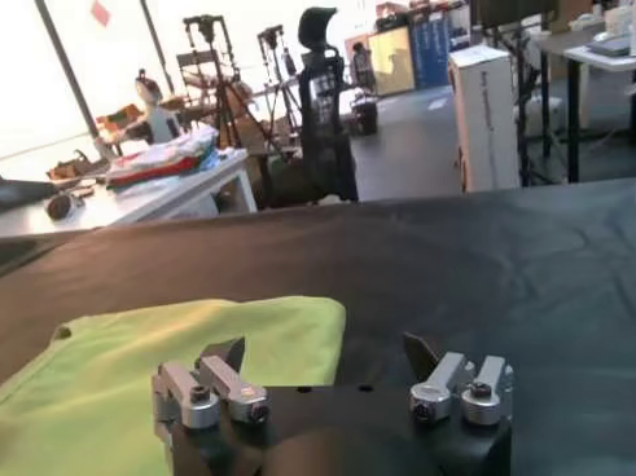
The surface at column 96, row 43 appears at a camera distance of 4.261 meters.
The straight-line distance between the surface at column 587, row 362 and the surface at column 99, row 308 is 0.468 meters.
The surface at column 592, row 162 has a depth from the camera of 2.637 meters.
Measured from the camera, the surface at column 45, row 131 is 3.803 meters away.
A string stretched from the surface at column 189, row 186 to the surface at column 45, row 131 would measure 3.582 meters.
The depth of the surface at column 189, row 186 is 1.068 meters.
